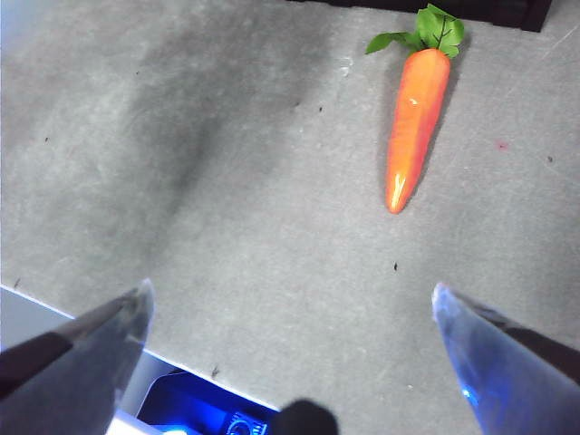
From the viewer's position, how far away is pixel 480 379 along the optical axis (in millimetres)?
103

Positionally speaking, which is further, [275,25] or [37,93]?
[37,93]

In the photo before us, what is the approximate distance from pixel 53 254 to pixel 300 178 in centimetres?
24.3

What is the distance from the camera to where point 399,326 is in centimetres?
30.4

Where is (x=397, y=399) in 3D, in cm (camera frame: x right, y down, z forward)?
(7.0, 12.8, 28.7)

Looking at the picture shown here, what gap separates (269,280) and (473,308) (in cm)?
23.7

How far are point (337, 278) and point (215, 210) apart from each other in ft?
0.42

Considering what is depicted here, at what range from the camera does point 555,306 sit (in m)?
0.29

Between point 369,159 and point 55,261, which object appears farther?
point 55,261

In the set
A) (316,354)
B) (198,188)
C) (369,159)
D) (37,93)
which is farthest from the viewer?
(37,93)

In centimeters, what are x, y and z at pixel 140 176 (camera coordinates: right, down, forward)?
(-15.2, -3.9, 39.8)

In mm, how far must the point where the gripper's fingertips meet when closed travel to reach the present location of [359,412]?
197

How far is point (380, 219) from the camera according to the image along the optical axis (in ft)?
1.10

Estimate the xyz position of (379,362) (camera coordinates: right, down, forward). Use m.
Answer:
(0.060, 0.107, 0.298)

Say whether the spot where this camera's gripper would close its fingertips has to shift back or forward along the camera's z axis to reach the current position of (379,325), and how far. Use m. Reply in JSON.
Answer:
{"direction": "forward", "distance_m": 0.173}

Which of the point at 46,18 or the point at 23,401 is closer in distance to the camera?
the point at 23,401

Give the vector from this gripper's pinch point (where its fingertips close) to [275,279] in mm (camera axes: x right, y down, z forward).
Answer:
(-18, 26, 202)

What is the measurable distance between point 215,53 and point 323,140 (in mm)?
165

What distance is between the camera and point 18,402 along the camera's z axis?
7.0 centimetres

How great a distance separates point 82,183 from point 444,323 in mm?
392

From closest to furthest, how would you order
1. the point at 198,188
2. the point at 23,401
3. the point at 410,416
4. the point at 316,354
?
the point at 23,401
the point at 410,416
the point at 316,354
the point at 198,188

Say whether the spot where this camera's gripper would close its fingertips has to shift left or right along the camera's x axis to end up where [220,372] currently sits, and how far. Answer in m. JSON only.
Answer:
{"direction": "left", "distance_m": 0.059}

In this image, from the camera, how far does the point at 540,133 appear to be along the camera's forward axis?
33.2 cm

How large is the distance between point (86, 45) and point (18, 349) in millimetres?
492

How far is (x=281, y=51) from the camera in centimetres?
41.8

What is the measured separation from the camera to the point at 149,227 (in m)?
0.38

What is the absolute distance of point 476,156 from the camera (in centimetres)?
33.7
